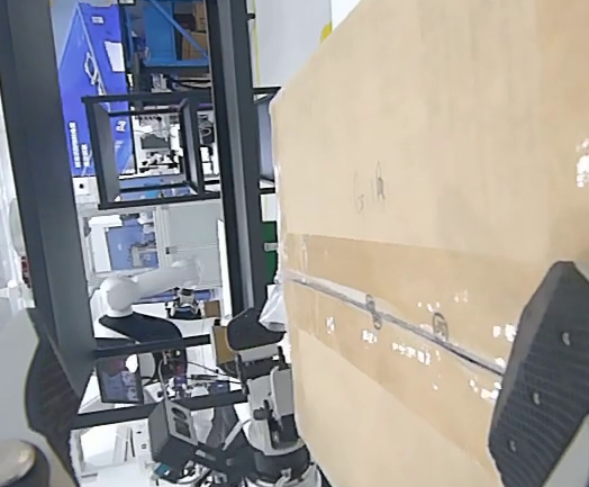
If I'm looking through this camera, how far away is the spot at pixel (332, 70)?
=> Maybe 0.236 m.
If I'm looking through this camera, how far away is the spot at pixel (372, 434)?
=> Maybe 0.242 m.
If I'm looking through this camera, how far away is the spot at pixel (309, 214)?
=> Maybe 0.305 m.
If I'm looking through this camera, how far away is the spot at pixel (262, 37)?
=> Maybe 3.812 m.
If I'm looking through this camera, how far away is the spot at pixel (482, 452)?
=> Maybe 0.151 m.
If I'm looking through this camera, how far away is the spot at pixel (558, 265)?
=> Maybe 0.093 m.
